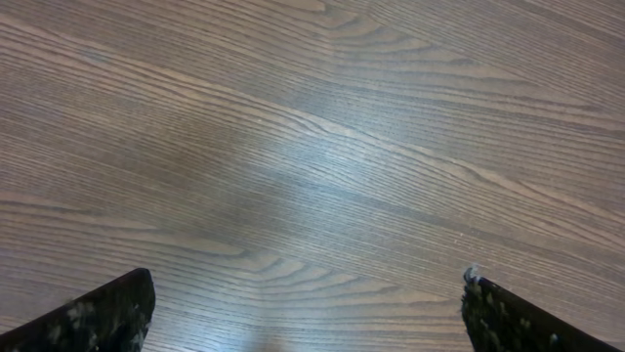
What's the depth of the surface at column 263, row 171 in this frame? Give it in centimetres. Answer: 34.9cm.
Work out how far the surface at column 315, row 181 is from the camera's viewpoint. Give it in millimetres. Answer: 357mm.
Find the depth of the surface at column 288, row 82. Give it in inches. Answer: 13.8in.
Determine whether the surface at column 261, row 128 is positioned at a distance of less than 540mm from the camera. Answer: Yes.
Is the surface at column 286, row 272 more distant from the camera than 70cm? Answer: No.
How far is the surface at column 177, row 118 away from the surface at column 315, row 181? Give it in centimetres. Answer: 16.3cm.
